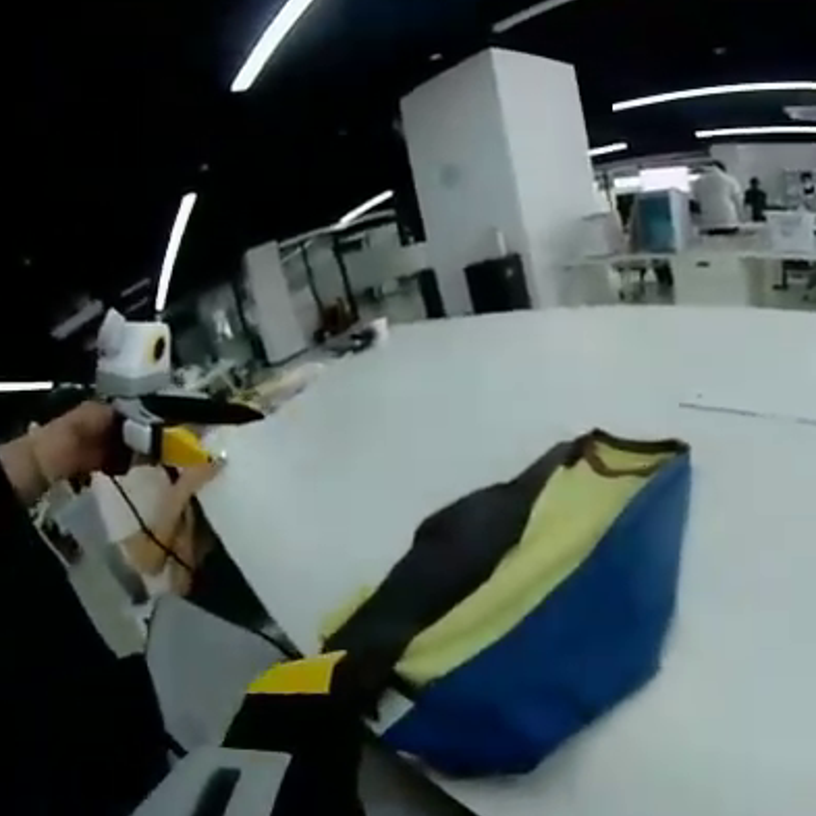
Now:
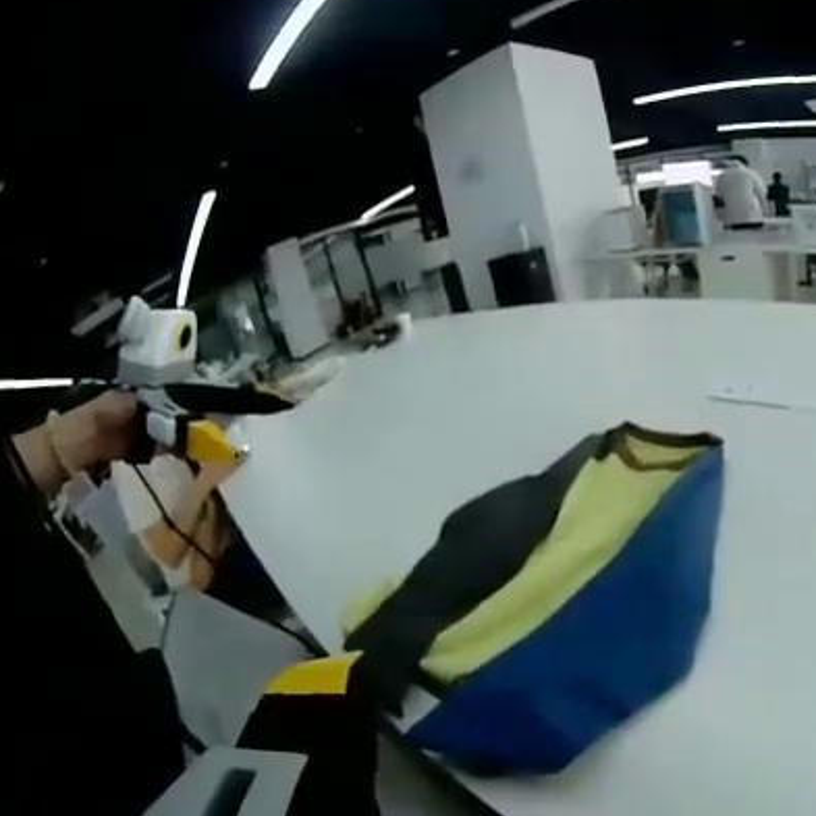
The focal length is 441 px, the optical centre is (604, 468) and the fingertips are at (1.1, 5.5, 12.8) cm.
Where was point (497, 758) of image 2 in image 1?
[468, 760]
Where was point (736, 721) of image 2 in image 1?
[704, 722]
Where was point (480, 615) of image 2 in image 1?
[453, 619]
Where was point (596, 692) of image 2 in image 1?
[566, 694]
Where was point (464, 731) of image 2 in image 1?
[436, 734]
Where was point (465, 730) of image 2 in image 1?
[438, 732]
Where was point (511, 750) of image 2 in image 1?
[482, 752]
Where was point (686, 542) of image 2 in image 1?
[652, 547]
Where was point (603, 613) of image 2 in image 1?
[571, 617]
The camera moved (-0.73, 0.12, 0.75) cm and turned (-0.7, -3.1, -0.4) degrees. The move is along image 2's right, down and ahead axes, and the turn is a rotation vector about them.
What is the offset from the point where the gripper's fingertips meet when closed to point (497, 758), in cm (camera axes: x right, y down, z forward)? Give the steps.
Same point in image 1: (468, 760)
Lens distortion: too large to triangulate
Depth ≈ 22.3 cm
Right of the camera ≈ -6.6 cm
Down from the camera ≈ 17.9 cm
From the fingertips = (right, down, depth) - fingertips = (-6.6, 17.9, 22.3) - (1.1, 5.5, 12.8) = (-7.7, 12.4, 9.5) cm
If I closed now, would that point be between the fingertips? no
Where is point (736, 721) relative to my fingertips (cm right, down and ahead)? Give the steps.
Same point in image 1: (704, 722)
Lens distortion: too large to triangulate
Depth ≈ 24.6 cm
Right of the camera ≈ 8.7 cm
Down from the camera ≈ 16.7 cm
From the fingertips = (right, down, depth) - fingertips = (8.7, 16.7, 24.6) - (1.1, 5.5, 12.8) = (7.6, 11.2, 11.8) cm
If I closed now, would that point be between the fingertips? no
